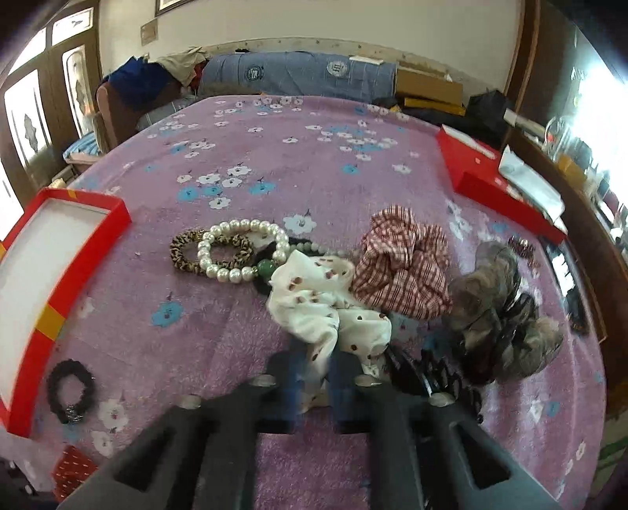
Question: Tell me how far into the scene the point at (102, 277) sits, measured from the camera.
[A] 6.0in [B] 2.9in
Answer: A

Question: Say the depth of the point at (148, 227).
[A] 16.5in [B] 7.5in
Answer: B

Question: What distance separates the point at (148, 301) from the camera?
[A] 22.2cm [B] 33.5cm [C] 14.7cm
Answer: C

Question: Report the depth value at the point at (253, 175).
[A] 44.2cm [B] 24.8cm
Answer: B

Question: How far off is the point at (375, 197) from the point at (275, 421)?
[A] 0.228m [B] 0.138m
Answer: A

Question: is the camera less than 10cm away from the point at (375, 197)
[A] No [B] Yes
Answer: A

